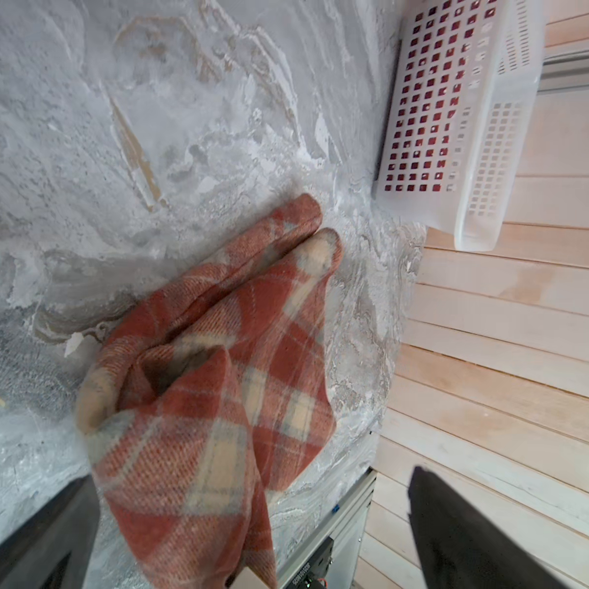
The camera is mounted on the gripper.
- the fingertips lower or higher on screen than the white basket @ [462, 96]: lower
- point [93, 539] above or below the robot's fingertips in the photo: below
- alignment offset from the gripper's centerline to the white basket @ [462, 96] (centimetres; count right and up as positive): +18.9, +10.8
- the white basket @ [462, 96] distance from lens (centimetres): 29.5
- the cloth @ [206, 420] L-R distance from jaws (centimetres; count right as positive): -2.3
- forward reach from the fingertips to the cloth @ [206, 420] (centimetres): 6.0
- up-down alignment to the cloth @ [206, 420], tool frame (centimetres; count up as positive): -3.6
